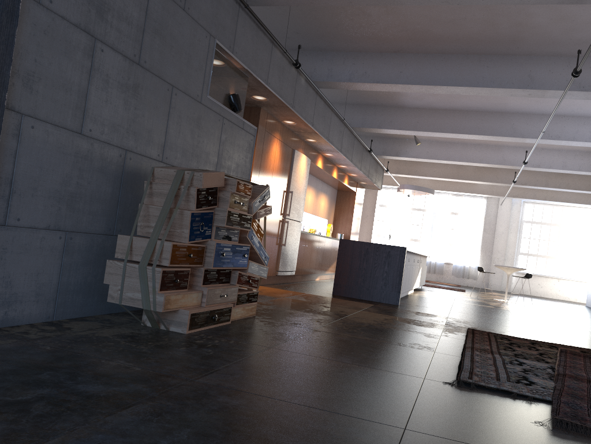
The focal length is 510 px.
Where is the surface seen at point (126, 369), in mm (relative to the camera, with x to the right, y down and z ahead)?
(-993, 708, 2655)

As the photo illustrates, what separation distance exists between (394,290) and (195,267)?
4850 mm

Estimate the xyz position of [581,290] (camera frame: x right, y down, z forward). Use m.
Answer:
(10.42, 2.26, 20.15)

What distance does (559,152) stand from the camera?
41.6ft

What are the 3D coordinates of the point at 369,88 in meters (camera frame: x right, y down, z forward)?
(0.85, -2.38, 8.42)

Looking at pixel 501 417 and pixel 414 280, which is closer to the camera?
pixel 501 417

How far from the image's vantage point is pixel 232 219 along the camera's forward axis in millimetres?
4338

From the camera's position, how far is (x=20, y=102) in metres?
3.13

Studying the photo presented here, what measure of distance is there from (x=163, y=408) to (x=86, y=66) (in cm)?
258

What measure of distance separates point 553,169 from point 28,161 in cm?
1225

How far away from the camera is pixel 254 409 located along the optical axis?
91.2 inches

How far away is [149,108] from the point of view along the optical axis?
4.33 m

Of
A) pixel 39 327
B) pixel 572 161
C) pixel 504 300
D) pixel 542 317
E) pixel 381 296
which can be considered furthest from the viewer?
pixel 504 300

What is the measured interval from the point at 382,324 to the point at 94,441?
4330 millimetres

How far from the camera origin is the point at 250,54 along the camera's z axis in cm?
601

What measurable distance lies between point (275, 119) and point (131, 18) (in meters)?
4.30

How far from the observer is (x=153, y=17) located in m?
4.23

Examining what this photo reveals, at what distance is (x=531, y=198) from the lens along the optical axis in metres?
18.2

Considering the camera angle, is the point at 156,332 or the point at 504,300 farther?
the point at 504,300

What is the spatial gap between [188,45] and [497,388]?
391 centimetres

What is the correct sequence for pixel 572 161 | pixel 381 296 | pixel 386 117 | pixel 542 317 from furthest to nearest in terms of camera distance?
pixel 572 161 > pixel 386 117 > pixel 542 317 > pixel 381 296

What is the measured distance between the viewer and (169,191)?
3.89 m

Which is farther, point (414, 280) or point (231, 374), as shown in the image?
point (414, 280)
